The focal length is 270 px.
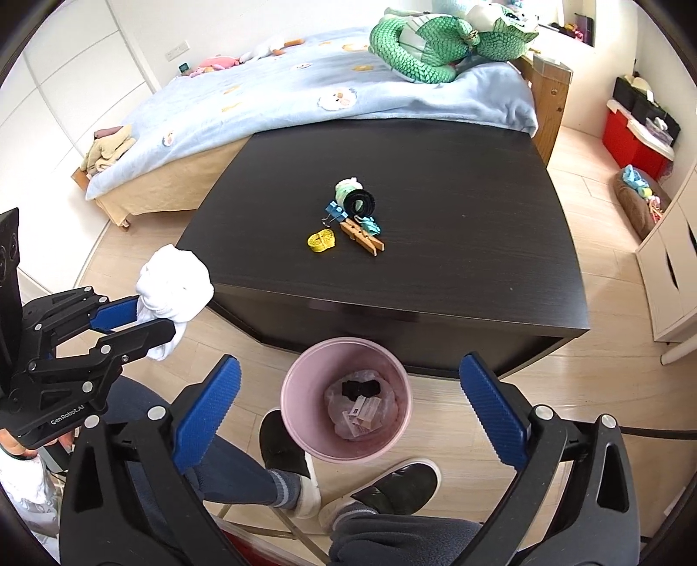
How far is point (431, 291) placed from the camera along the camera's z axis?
261 millimetres

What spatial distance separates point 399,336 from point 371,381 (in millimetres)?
208

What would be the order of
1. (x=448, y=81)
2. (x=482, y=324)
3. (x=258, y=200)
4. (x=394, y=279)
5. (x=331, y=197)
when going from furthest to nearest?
1. (x=448, y=81)
2. (x=258, y=200)
3. (x=331, y=197)
4. (x=394, y=279)
5. (x=482, y=324)

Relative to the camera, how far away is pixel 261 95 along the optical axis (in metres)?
0.583

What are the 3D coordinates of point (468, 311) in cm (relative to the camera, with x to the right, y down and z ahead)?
(11.7, 2.9, 24.3)

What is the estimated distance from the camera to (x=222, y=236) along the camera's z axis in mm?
364

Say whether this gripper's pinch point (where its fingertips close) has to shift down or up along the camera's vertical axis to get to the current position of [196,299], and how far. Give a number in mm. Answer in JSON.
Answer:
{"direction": "up", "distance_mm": 26}

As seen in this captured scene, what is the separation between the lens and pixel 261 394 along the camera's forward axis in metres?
0.623

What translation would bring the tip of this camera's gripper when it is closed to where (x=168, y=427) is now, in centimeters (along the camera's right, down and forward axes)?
(-5.7, 0.9, -6.9)

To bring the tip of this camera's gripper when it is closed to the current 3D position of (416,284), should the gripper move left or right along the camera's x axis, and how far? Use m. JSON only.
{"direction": "right", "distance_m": 0.068}

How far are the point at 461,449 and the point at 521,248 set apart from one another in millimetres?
464

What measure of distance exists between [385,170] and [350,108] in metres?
0.201

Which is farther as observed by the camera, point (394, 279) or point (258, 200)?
point (258, 200)

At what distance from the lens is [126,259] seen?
1.057 metres

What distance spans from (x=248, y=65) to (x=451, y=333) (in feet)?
5.072

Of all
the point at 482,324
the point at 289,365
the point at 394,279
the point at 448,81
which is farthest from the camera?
the point at 289,365

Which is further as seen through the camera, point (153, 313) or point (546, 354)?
point (546, 354)

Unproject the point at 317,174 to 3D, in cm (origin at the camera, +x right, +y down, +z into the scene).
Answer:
(-4.7, -16.6, 38.9)

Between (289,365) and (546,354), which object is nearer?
(546,354)

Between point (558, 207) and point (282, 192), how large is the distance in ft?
1.337

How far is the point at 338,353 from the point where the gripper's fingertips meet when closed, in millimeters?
359

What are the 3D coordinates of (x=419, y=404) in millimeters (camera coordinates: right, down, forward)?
(161, 276, 545)

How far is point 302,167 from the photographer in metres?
0.408

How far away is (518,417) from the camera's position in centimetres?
6.4

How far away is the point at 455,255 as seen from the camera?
0.276 m

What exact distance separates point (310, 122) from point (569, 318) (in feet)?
1.839

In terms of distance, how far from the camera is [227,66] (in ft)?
3.765
